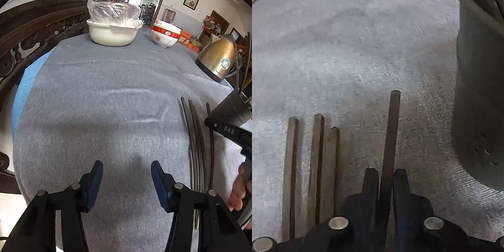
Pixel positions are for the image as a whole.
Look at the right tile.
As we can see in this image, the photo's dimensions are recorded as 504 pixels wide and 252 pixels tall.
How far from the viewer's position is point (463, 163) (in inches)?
4.80

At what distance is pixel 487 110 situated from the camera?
0.076 metres

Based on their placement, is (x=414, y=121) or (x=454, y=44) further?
(x=454, y=44)

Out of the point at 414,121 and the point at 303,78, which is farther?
the point at 303,78

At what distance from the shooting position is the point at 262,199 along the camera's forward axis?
13.9 centimetres

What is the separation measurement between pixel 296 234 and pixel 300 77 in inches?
4.59

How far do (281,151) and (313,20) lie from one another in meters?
0.138

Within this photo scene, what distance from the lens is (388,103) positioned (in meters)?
0.155

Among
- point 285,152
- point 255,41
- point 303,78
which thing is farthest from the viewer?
point 255,41

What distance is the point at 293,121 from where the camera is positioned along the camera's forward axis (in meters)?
0.161

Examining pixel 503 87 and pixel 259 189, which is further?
pixel 259 189

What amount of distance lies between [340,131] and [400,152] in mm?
40

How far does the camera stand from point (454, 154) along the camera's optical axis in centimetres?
13.0

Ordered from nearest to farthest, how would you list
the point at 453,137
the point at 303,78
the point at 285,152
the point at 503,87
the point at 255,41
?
the point at 503,87 < the point at 453,137 < the point at 285,152 < the point at 303,78 < the point at 255,41

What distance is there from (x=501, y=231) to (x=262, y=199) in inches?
5.44

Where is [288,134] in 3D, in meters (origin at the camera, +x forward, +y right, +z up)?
(0.156, -0.059, -0.006)

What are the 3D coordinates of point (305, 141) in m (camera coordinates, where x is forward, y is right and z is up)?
(0.153, -0.046, -0.010)

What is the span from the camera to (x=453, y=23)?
0.180 metres

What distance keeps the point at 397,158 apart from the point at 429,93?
4.7 centimetres

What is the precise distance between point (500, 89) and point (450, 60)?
0.107m

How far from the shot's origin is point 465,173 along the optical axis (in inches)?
4.86

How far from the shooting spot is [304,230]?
0.411ft

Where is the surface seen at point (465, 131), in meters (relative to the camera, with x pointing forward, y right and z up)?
(0.104, 0.038, -0.003)
